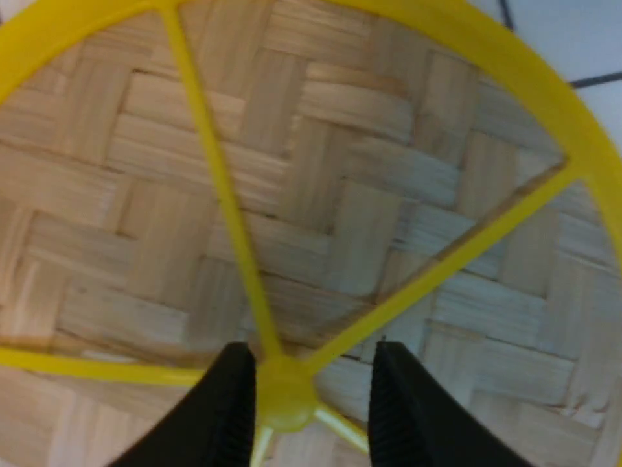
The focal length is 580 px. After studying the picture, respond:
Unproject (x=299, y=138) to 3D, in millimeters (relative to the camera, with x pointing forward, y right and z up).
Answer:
(153, -3, 25)

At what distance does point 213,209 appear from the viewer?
153 mm

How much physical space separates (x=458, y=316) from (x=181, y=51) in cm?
10.1

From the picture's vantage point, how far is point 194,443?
0.254 ft

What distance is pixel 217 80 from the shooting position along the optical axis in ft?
0.495

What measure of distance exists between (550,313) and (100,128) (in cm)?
12.9

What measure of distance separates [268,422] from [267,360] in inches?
0.63

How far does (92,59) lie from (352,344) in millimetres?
100

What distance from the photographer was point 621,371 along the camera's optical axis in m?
0.164

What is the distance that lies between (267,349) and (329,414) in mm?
24

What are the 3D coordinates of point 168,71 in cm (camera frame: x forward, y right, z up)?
(15.0, -3.6, 4.1)

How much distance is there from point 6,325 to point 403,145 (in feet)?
0.375

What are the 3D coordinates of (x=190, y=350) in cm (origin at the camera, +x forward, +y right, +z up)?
(15.5, -3.2, -3.1)

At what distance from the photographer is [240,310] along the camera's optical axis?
6.10 inches

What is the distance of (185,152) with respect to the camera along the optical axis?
0.498 ft

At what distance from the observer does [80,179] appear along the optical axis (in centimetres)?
15.1

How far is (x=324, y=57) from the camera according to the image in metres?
0.152

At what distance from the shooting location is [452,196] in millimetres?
157
